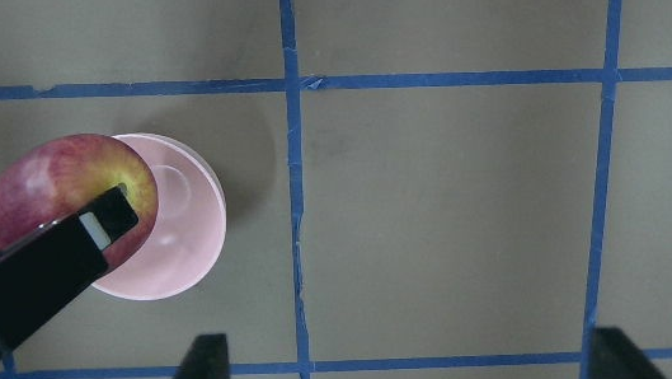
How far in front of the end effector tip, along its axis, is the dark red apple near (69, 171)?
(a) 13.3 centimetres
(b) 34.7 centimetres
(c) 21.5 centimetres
(a) 13.3 centimetres
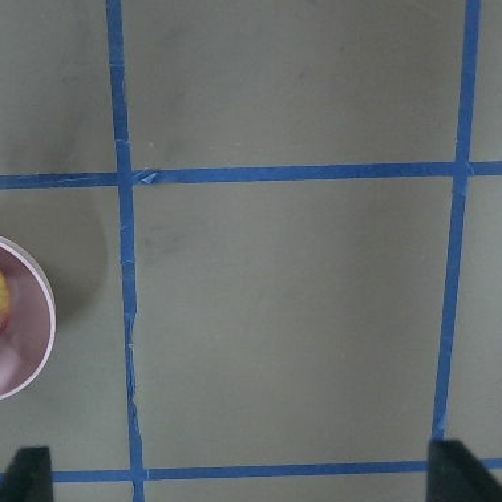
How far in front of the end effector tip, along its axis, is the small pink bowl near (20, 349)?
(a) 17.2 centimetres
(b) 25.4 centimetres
(b) 25.4 centimetres
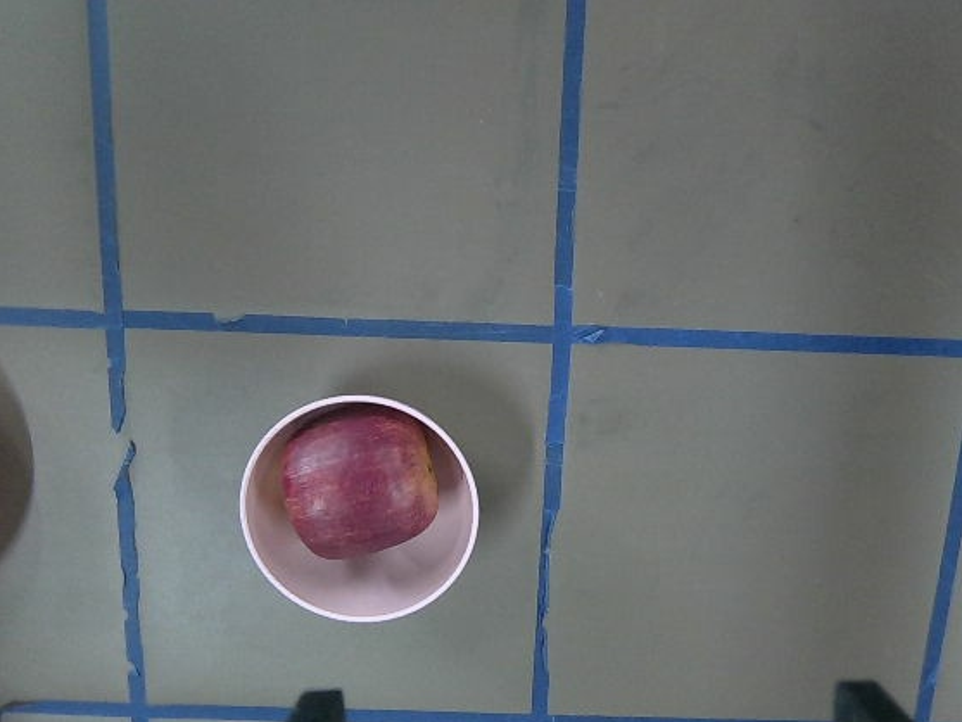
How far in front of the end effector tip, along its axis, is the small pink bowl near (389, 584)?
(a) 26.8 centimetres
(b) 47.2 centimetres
(a) 26.8 centimetres
